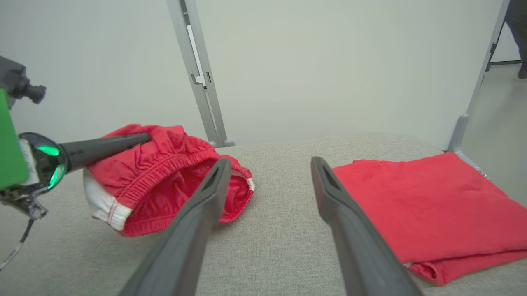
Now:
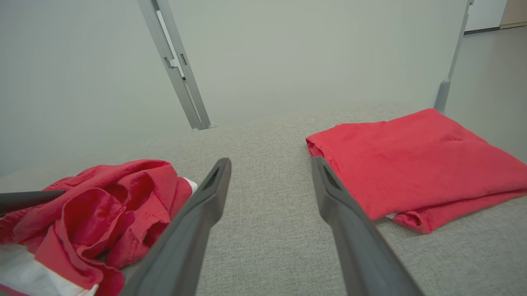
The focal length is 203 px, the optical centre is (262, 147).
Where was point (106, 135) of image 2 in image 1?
hidden
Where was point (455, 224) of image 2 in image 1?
[469, 278]
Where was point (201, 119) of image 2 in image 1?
[218, 133]
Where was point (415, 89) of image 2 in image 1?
[432, 121]
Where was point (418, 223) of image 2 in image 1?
[433, 276]
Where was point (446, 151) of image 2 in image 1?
[465, 202]
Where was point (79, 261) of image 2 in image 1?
moved
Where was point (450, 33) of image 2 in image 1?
[471, 69]
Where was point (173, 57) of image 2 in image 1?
[198, 74]
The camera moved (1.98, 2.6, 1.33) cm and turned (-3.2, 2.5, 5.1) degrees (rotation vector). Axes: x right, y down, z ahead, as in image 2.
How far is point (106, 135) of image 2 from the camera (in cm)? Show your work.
Same point in image 1: hidden, so can't triangulate
Depth ~ 78.1 cm
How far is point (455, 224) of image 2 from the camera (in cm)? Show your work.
Same point in image 1: (469, 278)
Lens distortion: too large to triangulate
Depth ~ 18.7 cm
